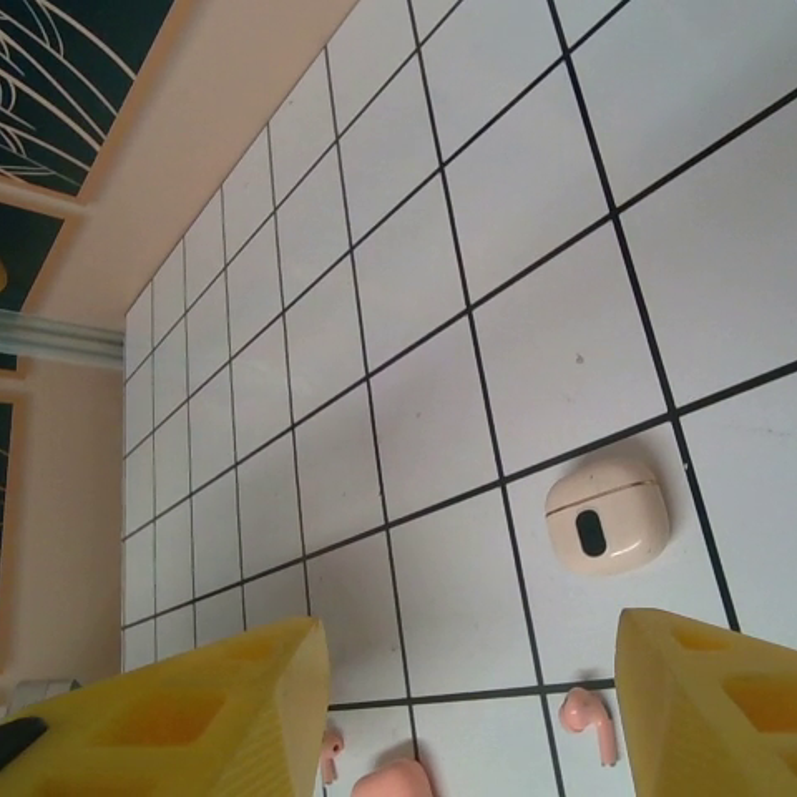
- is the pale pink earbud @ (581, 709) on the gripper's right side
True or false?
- True.
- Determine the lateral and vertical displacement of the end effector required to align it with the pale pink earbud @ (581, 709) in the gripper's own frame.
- 0.051 m right, 0.163 m down.
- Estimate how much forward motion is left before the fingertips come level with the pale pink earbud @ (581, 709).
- Approximately 0.120 m.
